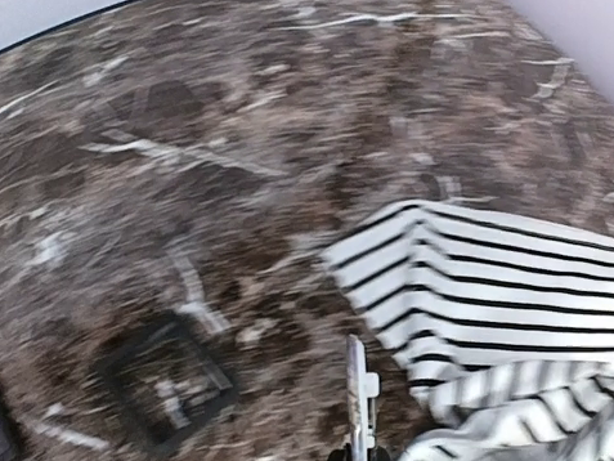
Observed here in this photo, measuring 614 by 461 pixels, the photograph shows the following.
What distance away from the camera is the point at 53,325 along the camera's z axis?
26.4 cm

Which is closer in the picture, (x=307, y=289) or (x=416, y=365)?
(x=416, y=365)

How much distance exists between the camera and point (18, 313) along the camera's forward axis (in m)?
0.262

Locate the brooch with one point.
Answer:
(357, 401)

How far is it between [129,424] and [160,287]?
96 millimetres

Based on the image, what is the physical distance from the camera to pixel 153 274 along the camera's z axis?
295 millimetres

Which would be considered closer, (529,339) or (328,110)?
(529,339)

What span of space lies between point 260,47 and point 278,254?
225 mm

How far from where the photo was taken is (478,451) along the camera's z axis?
26.5 centimetres

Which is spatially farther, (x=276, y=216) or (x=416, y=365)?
(x=276, y=216)

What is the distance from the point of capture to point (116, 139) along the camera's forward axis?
33.8 centimetres

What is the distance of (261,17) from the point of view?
0.441 m

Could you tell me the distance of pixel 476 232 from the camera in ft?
1.190

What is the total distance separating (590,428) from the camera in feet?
0.678

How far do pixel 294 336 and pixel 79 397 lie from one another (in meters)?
0.152

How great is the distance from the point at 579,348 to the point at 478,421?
160 mm

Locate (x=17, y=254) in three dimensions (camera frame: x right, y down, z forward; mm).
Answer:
(-215, 17, 280)

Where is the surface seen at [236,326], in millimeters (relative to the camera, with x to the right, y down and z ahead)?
(-48, 64, 291)
